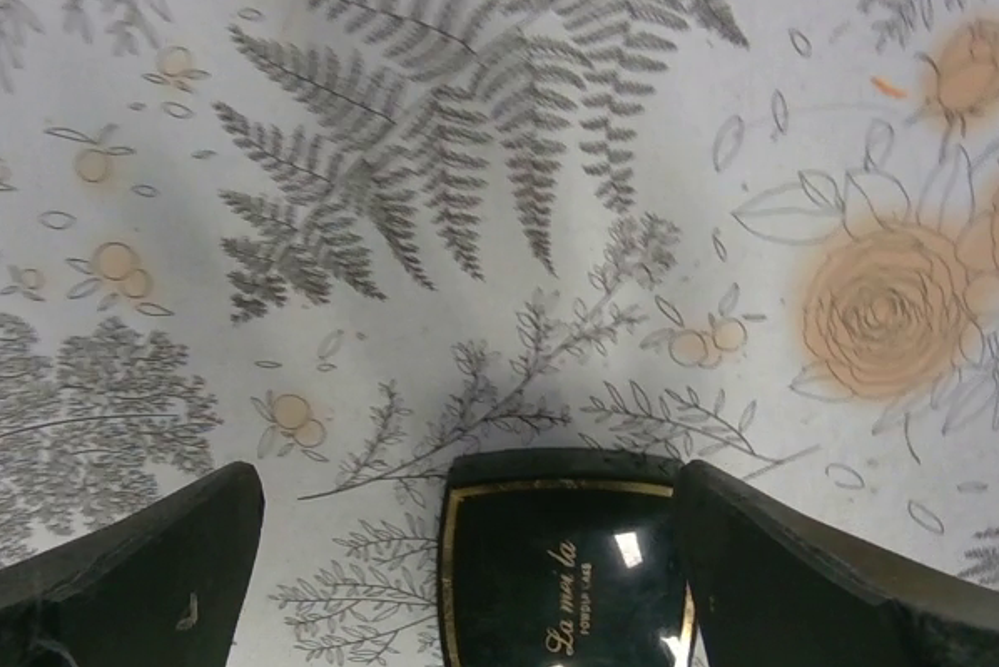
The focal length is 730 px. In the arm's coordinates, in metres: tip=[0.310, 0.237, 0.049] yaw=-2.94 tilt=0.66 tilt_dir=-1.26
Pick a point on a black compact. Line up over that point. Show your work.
Black compact: at (565, 592)
Going straight down, the gripper lands at: (483, 423)
Error right in the image ~ 0.022 m
Error up in the image ~ -0.039 m
Image right, in the arm's axes = (cos(yaw), sin(yaw)) = (cos(-2.94), sin(-2.94)) = (-0.980, -0.200)
Image up, in the arm's axes = (-sin(yaw), cos(yaw)) = (0.200, -0.980)
Move = error right * image right + error up * image up = 0.022 * (-0.980, -0.200) + (-0.039) * (0.200, -0.980) = (-0.029, 0.034) m
Target = tip + move = (0.310, 0.237) + (-0.029, 0.034) = (0.281, 0.271) m
Distance to move = sqrt((-0.029)**2 + 0.034**2) = 0.045 m
Lined up already (within 0.02 m)? 0.045 >= 0.02, so no
